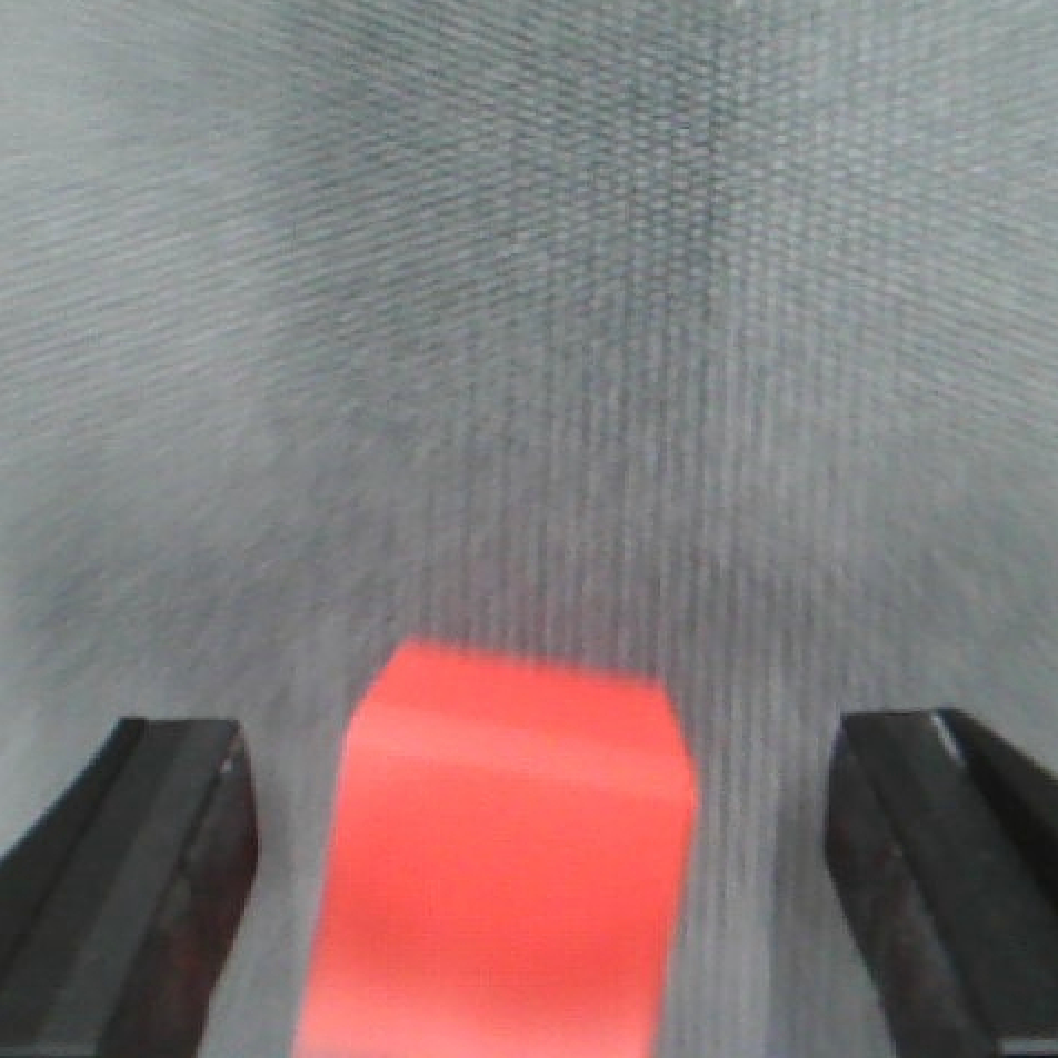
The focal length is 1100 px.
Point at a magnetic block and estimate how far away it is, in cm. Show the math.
Position in the image: (516, 796)
Endpoints: (332, 845), (678, 902)
Apparent span = √((678 − 332)² + (902 − 845)²) = 351 px
True span ≈ 3.3 cm
Distance from the camera = focal length × true span ÷ apparent span = 1100 × 3.3 ÷ 351 = 10.3 cm
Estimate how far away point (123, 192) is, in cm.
13.0
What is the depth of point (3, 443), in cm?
13.2
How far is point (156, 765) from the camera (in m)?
0.104
